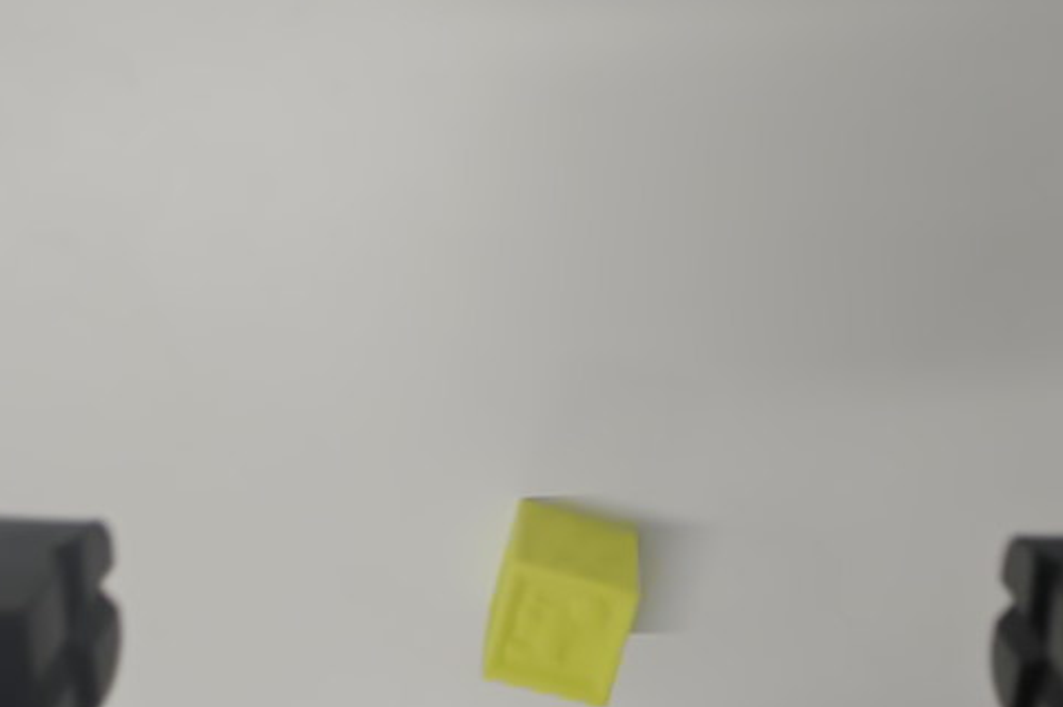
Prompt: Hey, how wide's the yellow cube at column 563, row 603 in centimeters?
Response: 5.8cm

